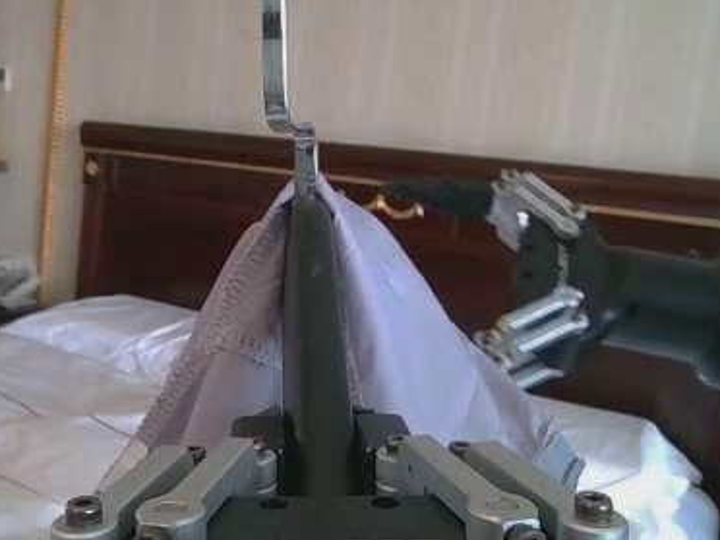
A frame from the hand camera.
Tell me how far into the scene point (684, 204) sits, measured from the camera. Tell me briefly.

The depth of point (684, 204) is 6 ft.

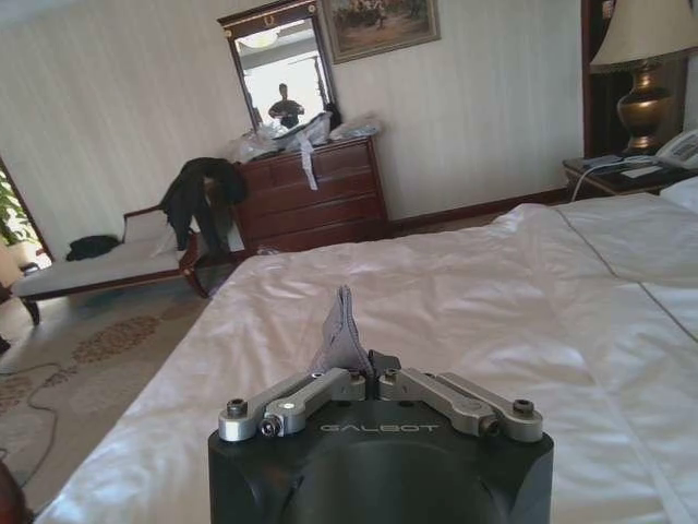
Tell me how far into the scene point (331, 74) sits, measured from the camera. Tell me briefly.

The depth of point (331, 74) is 11 ft.

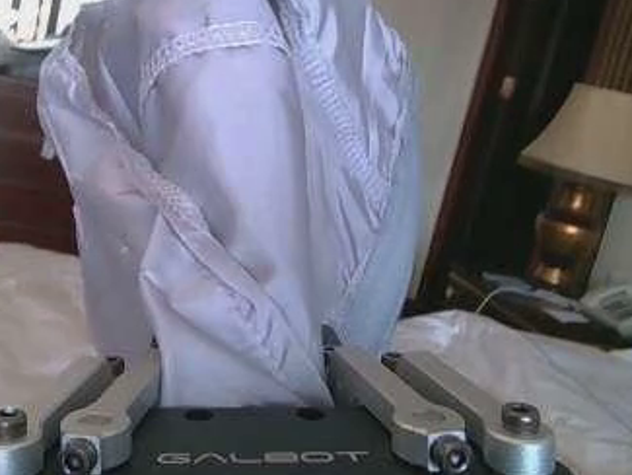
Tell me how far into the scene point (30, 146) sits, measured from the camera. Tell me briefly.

The depth of point (30, 146) is 10 ft.

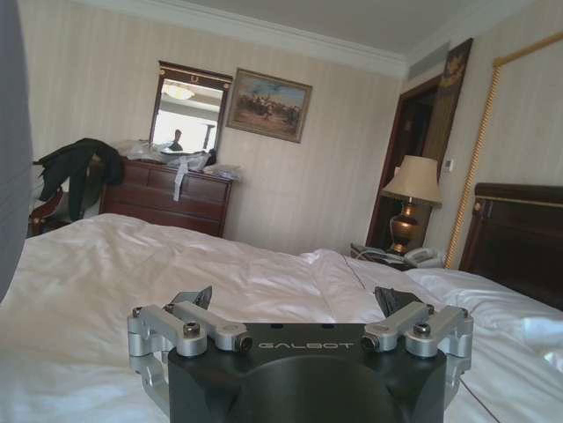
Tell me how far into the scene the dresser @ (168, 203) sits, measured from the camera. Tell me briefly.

The depth of the dresser @ (168, 203) is 11 ft.

